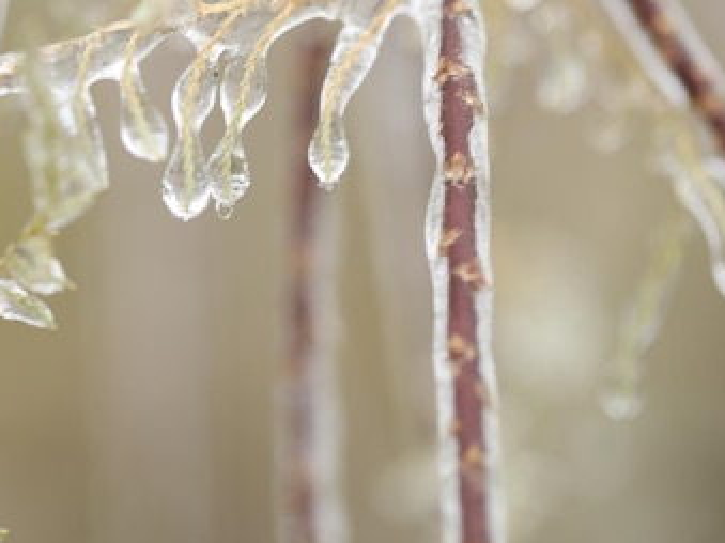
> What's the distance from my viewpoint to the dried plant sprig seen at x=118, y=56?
16.1cm.
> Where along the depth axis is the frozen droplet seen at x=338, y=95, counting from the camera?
16.3cm.
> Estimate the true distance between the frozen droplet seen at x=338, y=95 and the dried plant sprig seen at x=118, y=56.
1.7cm.
